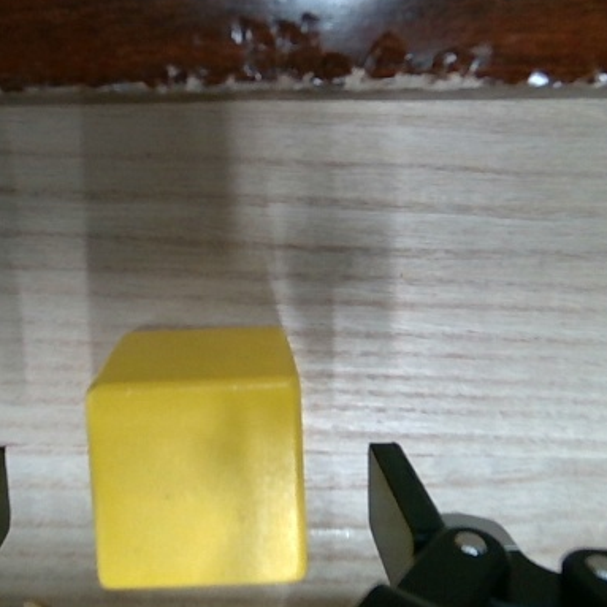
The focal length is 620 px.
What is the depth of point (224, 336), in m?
0.175
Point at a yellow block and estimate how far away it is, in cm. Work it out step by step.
Pixel: (195, 420)
Edge pixels: (90, 462), (301, 453)
Size in the image = sqrt((301 - 90)^2 + (462 - 453)^2) = 211 px
Real size: about 4.8 cm
Distance = focal length * real size / size in the image = 620 * 4.8 / 211 = 14.1 cm
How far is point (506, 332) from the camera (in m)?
0.185
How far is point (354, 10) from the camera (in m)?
0.093
